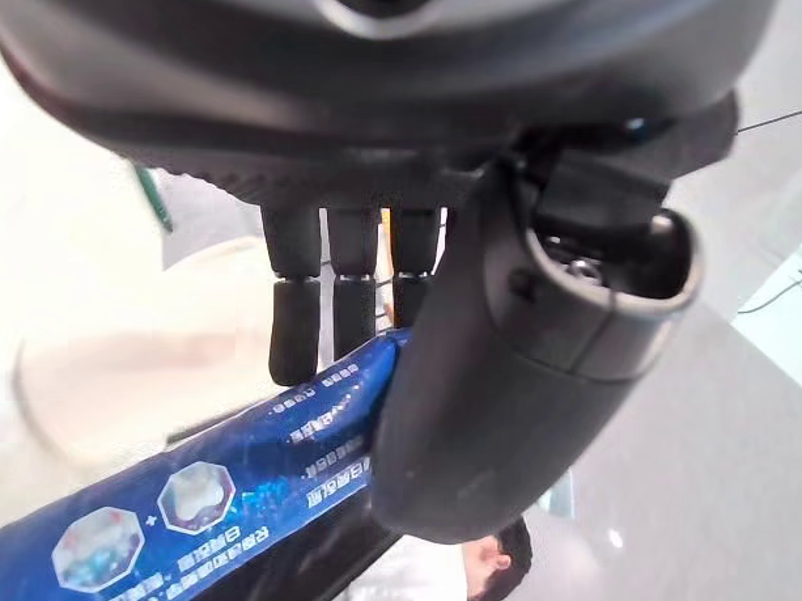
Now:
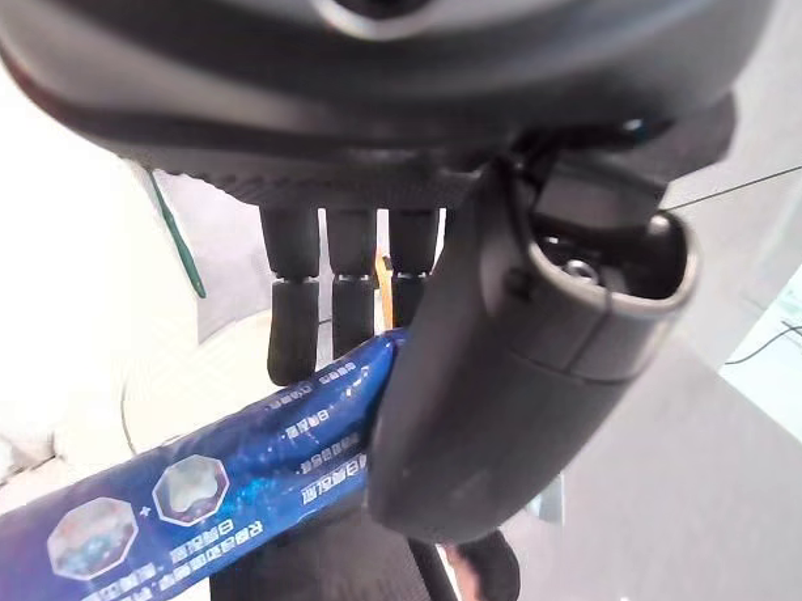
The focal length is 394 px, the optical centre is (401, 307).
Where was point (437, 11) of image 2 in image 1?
moved
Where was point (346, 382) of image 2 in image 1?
moved
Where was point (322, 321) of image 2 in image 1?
moved
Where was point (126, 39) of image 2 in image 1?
on the gripper
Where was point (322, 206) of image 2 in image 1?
on the gripper
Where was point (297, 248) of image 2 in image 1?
on the gripper
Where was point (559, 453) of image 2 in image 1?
moved
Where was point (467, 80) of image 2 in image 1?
on the gripper
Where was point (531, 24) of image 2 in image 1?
on the gripper
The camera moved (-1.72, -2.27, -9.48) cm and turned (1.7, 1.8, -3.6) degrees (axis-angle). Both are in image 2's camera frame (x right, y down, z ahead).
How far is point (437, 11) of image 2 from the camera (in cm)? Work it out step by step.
Same point in image 1: it moved, so can't triangulate
Depth ≈ 3.9 cm
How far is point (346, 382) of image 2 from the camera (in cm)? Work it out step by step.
Same point in image 1: it moved, so can't triangulate
Depth ≈ 6.2 cm
